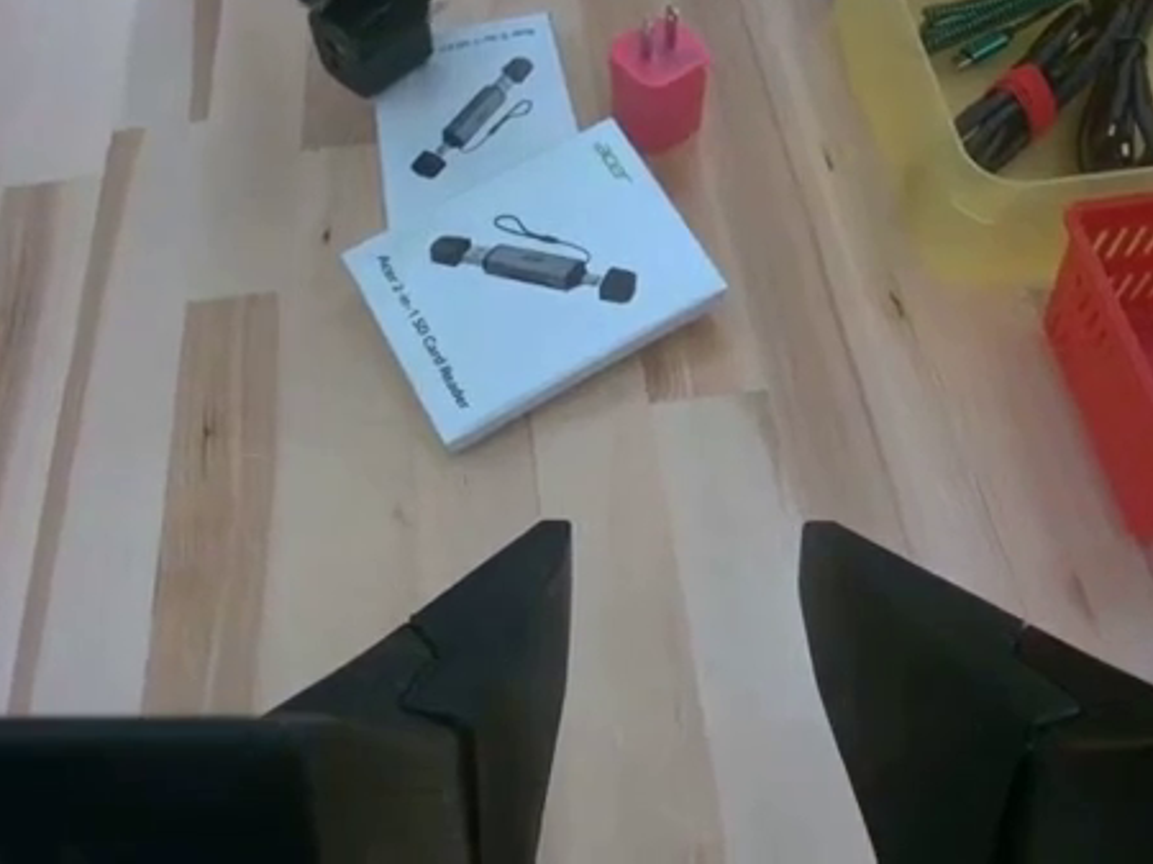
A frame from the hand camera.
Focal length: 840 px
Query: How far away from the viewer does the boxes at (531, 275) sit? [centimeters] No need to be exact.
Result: Around 30cm.
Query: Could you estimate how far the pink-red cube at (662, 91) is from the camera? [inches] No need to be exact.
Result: Approximately 13in.
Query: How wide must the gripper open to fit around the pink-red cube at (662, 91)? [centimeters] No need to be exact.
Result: It measures about 4cm.
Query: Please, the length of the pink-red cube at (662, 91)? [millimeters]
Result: I make the pink-red cube at (662, 91) about 55mm.
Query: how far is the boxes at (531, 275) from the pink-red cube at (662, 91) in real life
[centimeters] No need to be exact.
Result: Straight line: 10cm.
